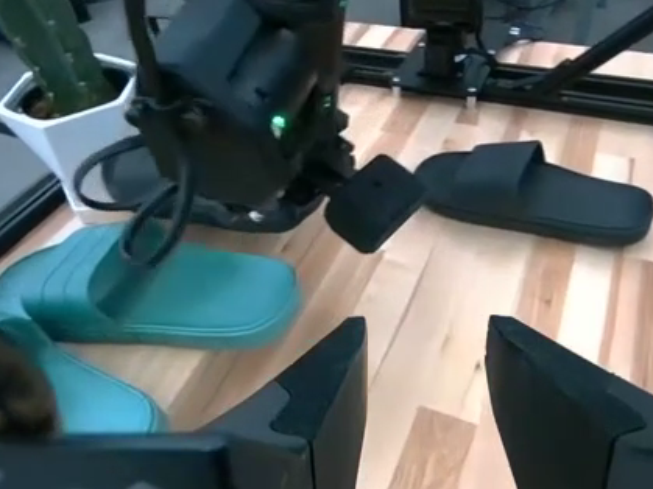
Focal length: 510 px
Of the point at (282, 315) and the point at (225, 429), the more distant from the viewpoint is the point at (282, 315).
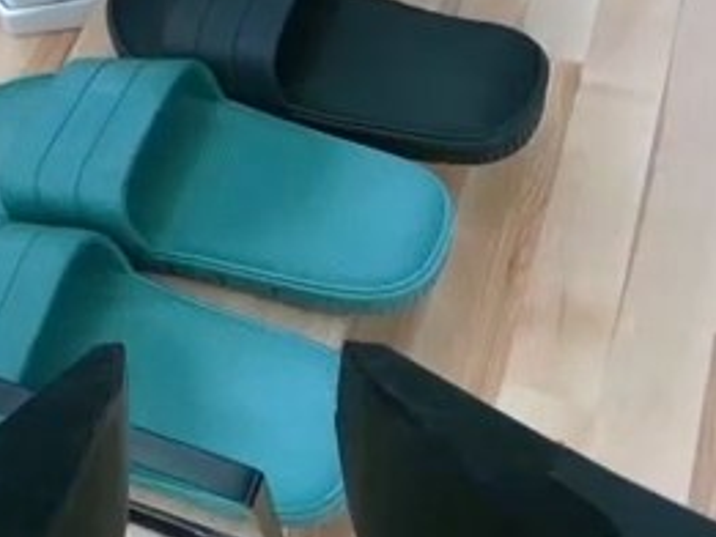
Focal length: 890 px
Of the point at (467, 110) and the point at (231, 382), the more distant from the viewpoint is the point at (467, 110).
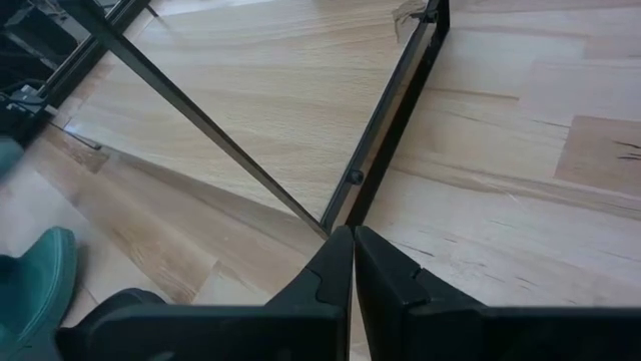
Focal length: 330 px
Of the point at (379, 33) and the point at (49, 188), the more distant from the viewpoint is the point at (49, 188).
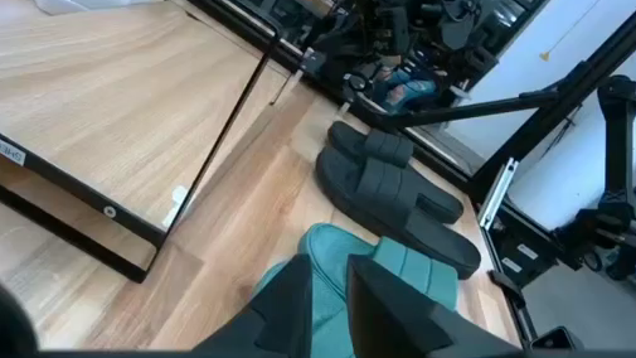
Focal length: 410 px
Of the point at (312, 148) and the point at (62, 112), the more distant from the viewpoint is the point at (312, 148).
